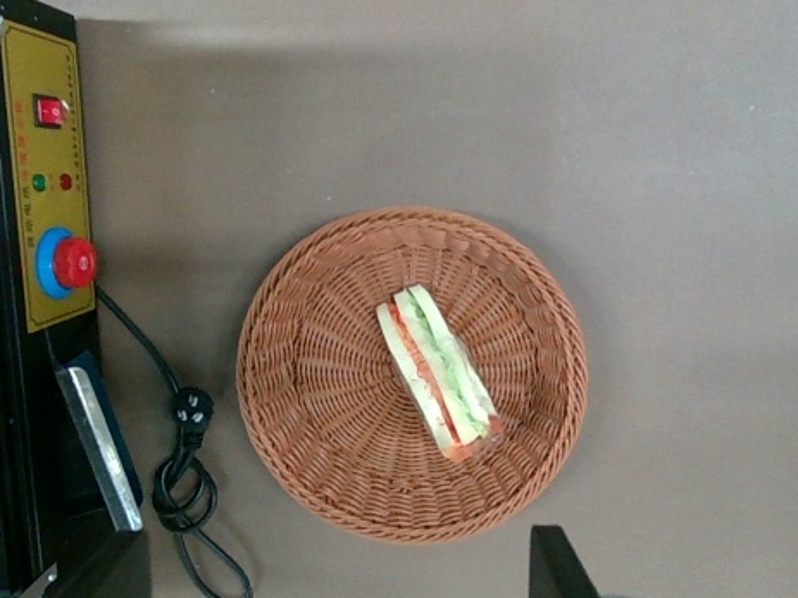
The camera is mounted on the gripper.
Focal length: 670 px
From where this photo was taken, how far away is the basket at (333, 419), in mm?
About 608 mm

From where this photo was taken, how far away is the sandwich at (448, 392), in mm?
About 531 mm

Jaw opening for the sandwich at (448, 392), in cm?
About 5.3 cm

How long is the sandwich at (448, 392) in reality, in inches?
About 5.9 in

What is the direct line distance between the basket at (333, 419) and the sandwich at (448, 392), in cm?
About 13.4 cm

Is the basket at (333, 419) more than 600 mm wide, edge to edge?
No

